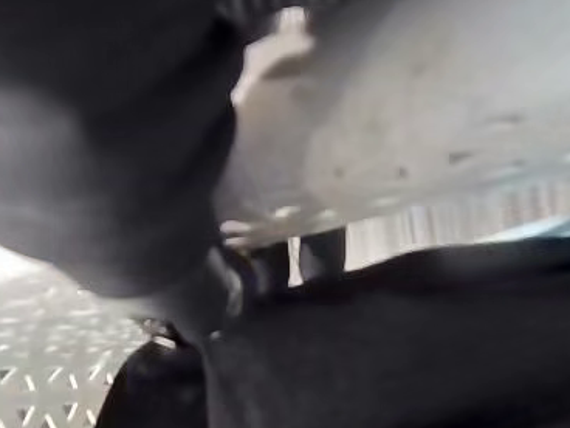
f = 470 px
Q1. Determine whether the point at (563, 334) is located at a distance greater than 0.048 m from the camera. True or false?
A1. true

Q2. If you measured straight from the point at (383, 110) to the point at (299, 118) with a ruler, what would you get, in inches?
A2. 0.5 in

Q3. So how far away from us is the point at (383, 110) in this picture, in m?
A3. 0.072 m

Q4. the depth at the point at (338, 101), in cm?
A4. 7.3 cm

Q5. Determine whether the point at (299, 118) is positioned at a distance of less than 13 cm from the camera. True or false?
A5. true

